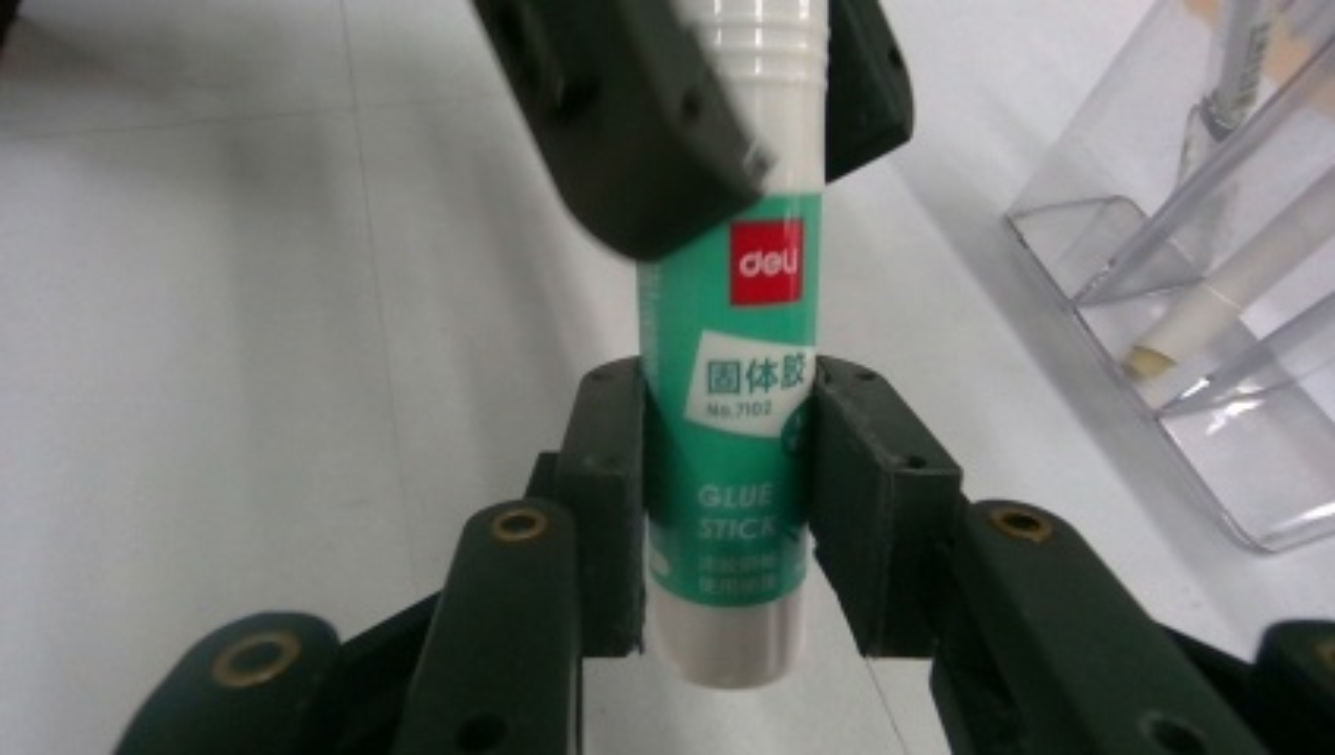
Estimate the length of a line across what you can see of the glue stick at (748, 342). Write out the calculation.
Actual size ≈ 2.0 cm
Edges: (643, 338), (813, 346)
Size in the image = √((813 − 643)² + (346 − 338)²) = 170 px
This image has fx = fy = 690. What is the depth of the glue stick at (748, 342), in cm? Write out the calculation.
Distance = focal length × actual size ÷ size in the image = 690 × 2.0 ÷ 170 = 8.1 cm
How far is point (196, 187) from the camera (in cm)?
20.3
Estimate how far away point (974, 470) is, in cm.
18.2
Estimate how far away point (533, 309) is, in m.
0.193
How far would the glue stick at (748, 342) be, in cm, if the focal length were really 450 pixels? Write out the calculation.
Distance = focal length × actual size ÷ size in the image = 450 × 2.0 ÷ 170 = 5.3 cm
